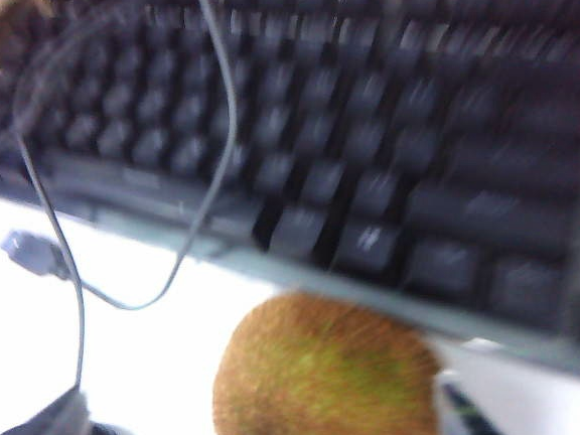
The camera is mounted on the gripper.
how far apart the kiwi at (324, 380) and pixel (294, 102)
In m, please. approx. 0.103 m
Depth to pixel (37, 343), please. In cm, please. approx. 20.4 cm
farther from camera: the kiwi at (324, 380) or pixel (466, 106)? pixel (466, 106)
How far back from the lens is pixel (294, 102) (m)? approx. 0.177 m
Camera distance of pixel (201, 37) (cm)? approx. 20.6 cm
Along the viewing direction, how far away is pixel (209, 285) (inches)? approx. 7.7 in
